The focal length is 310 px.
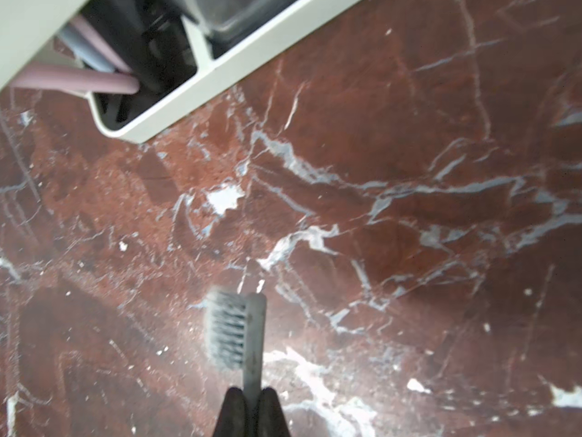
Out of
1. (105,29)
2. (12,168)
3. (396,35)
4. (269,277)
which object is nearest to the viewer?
(105,29)

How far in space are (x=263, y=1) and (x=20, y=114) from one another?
0.664 ft

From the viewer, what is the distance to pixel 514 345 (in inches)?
5.13

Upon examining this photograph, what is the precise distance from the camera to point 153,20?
5.44 inches

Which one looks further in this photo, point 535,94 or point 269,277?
point 269,277

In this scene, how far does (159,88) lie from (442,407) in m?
0.184

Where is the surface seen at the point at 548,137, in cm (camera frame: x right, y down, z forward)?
(9.0, -2.7, 12.4)

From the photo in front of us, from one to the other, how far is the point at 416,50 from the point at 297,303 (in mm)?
114

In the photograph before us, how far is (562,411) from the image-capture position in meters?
0.128

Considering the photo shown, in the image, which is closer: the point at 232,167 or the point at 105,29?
the point at 105,29

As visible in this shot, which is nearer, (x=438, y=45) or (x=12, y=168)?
(x=438, y=45)

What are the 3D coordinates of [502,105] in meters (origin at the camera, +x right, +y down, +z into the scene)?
(0.077, -0.039, 0.127)

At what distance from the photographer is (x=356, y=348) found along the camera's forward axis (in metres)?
0.147

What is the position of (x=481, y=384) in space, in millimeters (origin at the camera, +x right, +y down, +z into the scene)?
(74, 62, 134)

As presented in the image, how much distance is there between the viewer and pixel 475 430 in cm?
13.6

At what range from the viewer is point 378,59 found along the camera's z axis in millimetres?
138

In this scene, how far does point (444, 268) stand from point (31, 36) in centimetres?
16.5

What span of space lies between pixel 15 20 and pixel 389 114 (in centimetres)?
13.3

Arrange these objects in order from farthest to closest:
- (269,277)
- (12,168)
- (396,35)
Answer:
(12,168) → (269,277) → (396,35)

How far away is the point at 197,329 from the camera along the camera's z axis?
6.73 inches

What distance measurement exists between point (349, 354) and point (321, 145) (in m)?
0.091

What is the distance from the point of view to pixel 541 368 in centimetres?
12.9

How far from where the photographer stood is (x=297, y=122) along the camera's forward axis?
148 millimetres
